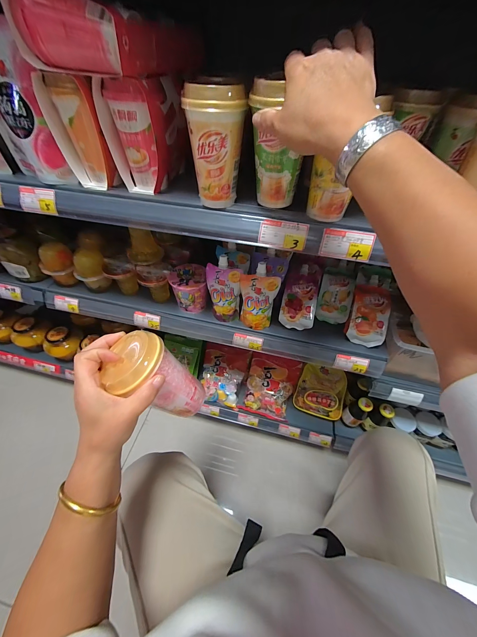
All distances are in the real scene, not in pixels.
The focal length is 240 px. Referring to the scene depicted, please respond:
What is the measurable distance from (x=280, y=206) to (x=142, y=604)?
24.95 inches

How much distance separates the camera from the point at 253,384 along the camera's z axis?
2.823ft

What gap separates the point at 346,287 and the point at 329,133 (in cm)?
44.6

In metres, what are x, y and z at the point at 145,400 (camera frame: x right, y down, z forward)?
(-0.101, 0.088, 0.261)

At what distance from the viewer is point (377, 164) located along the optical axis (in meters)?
0.194

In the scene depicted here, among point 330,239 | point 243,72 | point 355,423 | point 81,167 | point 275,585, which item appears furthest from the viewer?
point 355,423

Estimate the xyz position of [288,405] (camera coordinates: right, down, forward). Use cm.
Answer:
(17.7, 31.0, 85.9)

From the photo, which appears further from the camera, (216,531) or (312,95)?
(216,531)

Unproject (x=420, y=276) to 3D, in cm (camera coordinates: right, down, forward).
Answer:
(14.1, -3.3, 18.8)

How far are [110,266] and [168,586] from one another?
63.3 cm

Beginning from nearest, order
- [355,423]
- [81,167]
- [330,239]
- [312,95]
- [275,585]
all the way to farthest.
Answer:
[312,95] < [275,585] < [330,239] < [81,167] < [355,423]

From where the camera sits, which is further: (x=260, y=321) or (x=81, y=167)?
(x=260, y=321)

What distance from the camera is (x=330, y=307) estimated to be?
601mm

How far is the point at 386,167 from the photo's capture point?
191 mm

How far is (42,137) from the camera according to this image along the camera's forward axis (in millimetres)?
387

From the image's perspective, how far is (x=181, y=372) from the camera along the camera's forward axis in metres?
0.321

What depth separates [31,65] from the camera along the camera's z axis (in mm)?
320

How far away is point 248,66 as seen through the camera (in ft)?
1.769

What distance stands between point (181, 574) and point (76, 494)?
10.25 inches

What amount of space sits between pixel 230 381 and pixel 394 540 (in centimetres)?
56.0

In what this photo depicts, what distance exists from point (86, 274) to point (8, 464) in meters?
1.666

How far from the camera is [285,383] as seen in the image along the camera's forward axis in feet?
2.807

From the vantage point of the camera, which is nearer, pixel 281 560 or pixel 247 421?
pixel 281 560
